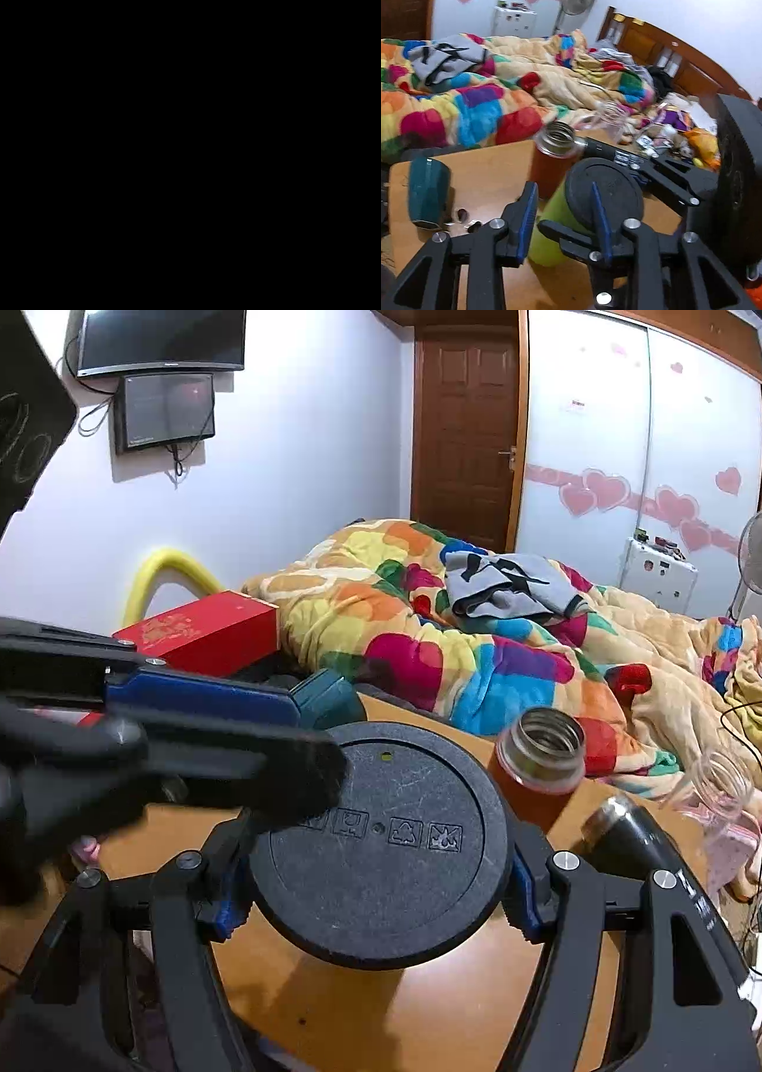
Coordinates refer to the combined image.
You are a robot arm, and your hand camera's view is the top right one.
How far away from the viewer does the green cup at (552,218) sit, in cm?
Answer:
about 13.9 cm
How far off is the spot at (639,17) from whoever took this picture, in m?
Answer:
about 1.256 m
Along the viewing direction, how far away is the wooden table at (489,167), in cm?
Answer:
about 34.5 cm
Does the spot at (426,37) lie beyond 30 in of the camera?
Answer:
yes
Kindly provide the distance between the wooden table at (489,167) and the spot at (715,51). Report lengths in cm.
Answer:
about 138.8 cm
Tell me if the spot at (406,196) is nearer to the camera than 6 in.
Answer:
no
